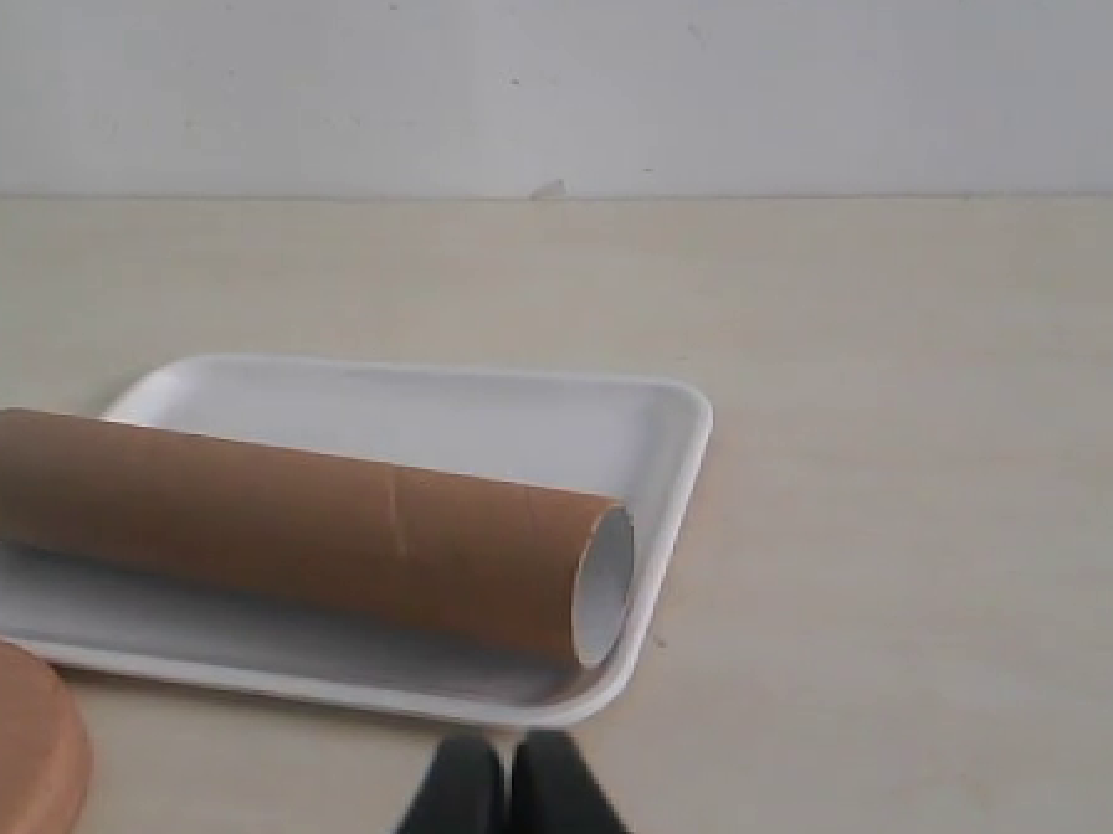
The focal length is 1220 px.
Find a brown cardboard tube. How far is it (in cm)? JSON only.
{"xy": [500, 564], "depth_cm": 35.7}
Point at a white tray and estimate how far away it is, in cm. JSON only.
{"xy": [614, 435], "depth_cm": 49.3}
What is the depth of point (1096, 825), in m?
0.320
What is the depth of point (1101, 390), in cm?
48.1
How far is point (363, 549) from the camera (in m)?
0.378
